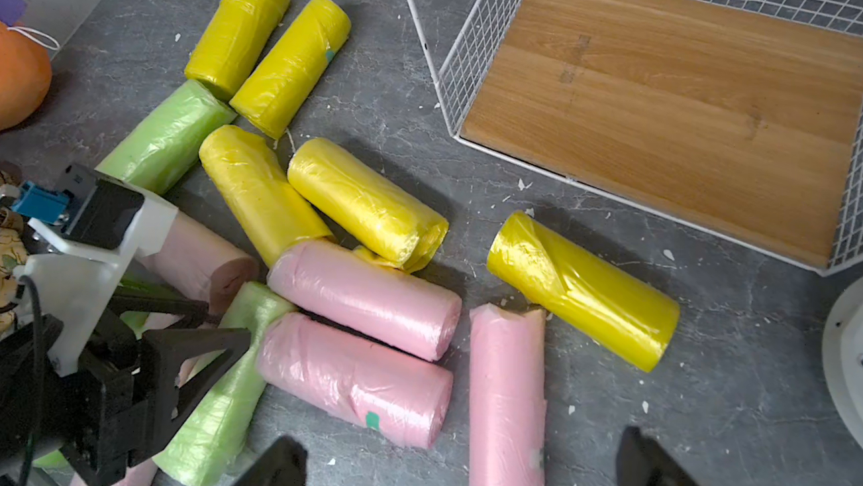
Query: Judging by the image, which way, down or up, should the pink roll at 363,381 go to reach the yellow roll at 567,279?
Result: Up
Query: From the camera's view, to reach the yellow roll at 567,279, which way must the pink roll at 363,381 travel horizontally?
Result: Right
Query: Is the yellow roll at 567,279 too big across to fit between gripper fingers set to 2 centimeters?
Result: Yes
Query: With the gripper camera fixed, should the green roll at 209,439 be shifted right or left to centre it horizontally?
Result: Right
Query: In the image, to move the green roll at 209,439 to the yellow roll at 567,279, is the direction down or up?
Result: Up
